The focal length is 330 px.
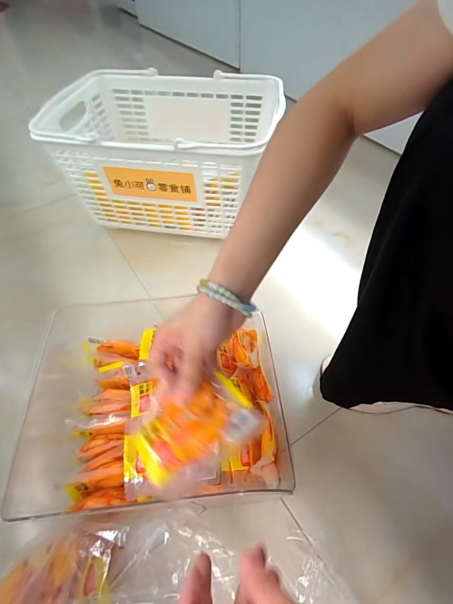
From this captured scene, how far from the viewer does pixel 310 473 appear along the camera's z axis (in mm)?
455

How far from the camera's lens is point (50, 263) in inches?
27.21

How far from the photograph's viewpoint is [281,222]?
32.5cm

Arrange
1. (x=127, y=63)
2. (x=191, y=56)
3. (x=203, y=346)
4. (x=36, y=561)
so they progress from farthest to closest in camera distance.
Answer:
(x=127, y=63) → (x=191, y=56) → (x=36, y=561) → (x=203, y=346)

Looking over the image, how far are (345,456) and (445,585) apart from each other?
0.16 meters

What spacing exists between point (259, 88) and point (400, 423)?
690mm

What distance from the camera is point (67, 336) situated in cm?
47.9

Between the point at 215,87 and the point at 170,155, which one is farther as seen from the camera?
the point at 215,87

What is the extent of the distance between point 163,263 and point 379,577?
60.3cm

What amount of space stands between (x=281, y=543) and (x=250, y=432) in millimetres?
186

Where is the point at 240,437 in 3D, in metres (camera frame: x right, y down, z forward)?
(0.012, 0.121, 0.293)

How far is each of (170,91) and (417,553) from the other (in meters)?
0.91

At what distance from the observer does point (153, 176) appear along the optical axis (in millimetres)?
591

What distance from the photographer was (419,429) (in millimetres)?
474

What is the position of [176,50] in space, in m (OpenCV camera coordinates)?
(-0.235, -1.187, 1.541)

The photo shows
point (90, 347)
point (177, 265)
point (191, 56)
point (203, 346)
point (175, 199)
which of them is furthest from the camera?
point (191, 56)

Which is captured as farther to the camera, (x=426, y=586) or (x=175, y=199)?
(x=175, y=199)

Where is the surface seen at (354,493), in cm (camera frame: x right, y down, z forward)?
(17.2, 25.7, 43.9)

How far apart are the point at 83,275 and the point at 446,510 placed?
71.2 cm

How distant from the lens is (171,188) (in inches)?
23.95

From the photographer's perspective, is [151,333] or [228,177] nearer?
[151,333]

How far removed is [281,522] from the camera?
39.9cm

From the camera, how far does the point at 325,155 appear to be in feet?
0.99
